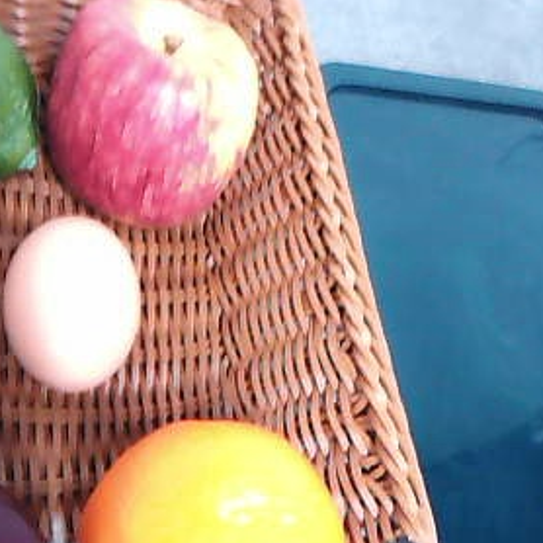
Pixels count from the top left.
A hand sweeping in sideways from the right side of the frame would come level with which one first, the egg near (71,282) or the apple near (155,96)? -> The apple
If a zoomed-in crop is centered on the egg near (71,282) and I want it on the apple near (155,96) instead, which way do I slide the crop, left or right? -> Right
